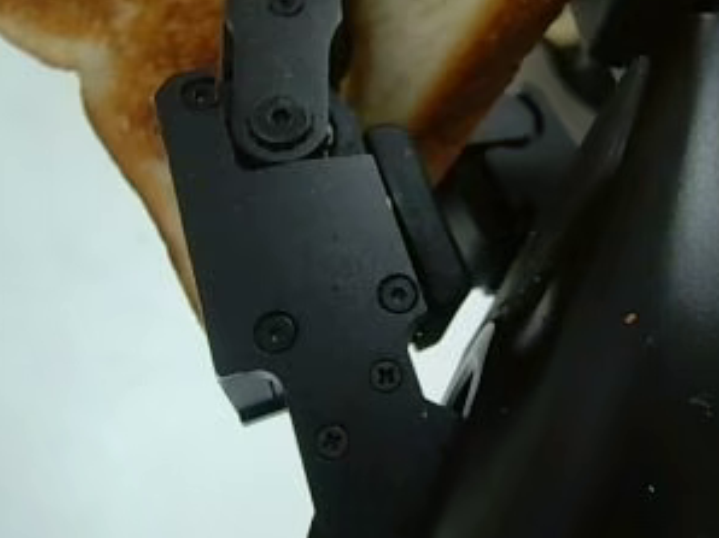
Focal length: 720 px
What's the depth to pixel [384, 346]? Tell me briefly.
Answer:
About 73 millimeters.
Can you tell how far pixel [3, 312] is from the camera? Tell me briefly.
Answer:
270 millimeters or so.
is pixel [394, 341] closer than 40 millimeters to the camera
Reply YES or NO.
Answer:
NO
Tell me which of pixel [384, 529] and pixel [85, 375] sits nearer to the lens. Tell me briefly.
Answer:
Going with pixel [384, 529].
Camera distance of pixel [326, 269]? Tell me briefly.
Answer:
Somewhere near 76 millimeters.
